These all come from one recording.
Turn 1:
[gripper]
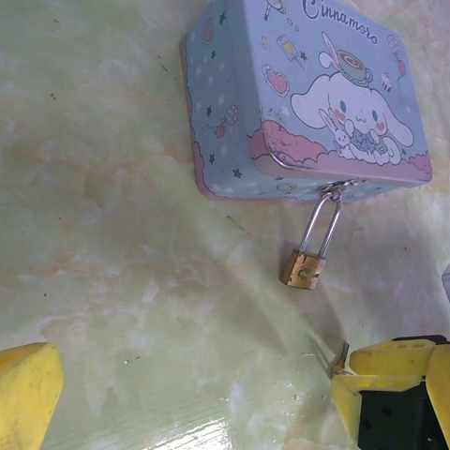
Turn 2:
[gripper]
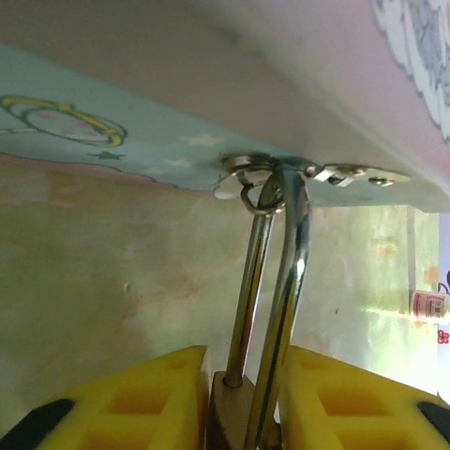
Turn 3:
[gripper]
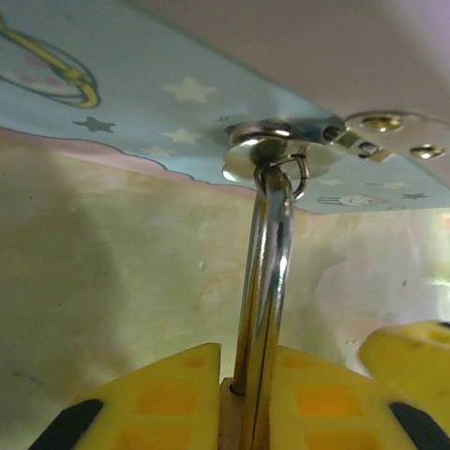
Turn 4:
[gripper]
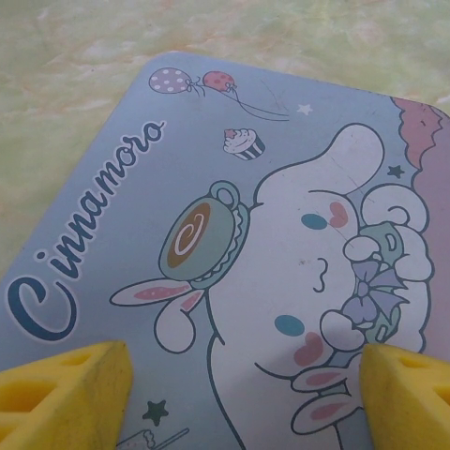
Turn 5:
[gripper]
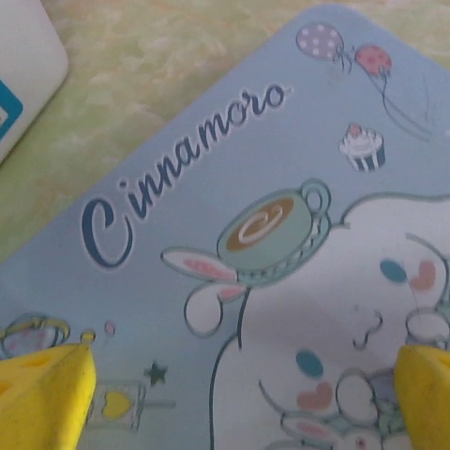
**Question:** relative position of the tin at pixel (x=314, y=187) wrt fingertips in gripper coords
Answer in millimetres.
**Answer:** Right 21mm; up 27mm; forward 36mm.

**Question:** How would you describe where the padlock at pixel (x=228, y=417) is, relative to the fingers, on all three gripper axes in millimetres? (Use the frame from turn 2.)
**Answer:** Left 3mm; down 4mm; back 19mm.

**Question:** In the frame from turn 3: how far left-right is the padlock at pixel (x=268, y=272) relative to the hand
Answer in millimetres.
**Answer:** Right 4mm.

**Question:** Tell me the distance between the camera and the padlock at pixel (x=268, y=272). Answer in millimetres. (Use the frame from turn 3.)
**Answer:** Approximately 62mm.

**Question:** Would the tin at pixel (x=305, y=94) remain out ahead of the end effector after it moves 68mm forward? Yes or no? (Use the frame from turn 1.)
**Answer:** Yes.

